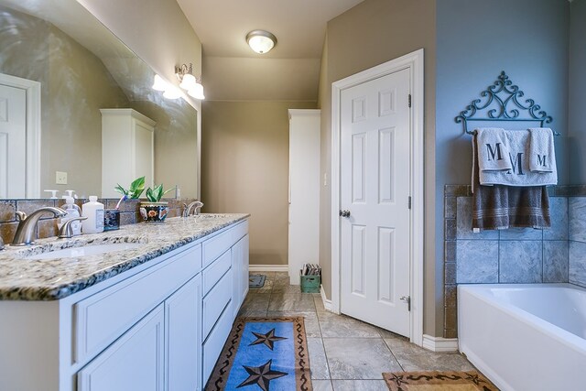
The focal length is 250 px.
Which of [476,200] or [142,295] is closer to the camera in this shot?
[142,295]

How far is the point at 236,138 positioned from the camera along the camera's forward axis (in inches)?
135

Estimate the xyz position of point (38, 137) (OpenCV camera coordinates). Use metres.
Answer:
(-1.00, -0.23, 0.97)

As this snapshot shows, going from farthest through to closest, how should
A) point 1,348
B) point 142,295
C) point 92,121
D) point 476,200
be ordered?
point 476,200
point 92,121
point 142,295
point 1,348

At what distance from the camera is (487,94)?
1628 millimetres

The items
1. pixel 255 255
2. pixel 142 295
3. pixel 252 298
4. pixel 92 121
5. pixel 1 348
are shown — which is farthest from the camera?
pixel 255 255

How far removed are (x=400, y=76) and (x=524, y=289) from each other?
1.61 m

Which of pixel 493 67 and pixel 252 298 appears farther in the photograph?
pixel 252 298

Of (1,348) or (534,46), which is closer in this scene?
(1,348)

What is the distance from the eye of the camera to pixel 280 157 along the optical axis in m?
3.45

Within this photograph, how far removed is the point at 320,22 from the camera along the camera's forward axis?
2285 millimetres

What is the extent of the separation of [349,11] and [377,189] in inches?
60.2

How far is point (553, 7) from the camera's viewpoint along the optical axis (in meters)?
1.66

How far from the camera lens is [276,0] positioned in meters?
2.05

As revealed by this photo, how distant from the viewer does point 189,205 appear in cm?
216

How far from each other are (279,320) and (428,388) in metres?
1.07

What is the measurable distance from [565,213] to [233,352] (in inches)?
93.7

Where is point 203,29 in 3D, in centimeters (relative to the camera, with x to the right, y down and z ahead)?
(-86, -160, 238)

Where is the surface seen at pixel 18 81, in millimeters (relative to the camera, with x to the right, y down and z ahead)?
(-1002, -418, 904)

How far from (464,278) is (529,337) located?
0.49m

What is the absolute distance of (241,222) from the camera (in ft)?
6.96

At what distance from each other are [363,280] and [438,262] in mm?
574

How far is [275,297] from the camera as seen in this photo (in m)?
2.49
